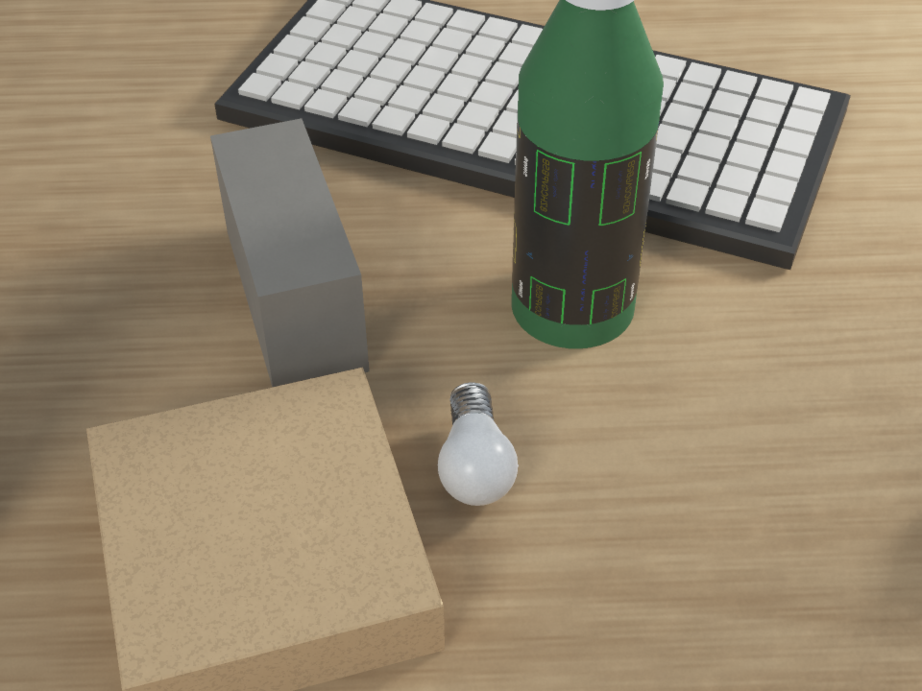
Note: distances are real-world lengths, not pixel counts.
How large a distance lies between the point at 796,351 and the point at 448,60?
24.8 centimetres

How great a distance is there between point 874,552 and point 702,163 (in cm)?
21.7

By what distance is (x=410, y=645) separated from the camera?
1.515ft

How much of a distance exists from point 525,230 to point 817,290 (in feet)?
0.488

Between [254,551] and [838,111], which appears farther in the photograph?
[838,111]

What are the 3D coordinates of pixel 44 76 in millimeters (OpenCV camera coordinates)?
(-226, -146, 714)

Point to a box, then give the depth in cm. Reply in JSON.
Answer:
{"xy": [261, 542], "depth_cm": 46.7}

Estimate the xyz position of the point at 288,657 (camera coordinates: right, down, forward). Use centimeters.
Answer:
(-5.8, 10.6, 44.4)

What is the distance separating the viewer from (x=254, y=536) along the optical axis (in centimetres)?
46.9

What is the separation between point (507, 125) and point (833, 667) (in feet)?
1.024

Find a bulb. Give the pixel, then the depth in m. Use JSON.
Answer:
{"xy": [475, 450], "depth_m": 0.496}

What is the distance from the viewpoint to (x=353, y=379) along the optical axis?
0.520 m

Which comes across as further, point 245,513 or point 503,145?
point 503,145

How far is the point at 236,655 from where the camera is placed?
43.6cm

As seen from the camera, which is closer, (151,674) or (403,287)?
(151,674)

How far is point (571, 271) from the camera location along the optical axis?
0.540 metres

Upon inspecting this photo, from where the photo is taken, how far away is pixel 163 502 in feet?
1.573

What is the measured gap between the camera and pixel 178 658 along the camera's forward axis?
0.436 meters

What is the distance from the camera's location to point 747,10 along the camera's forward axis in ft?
2.479
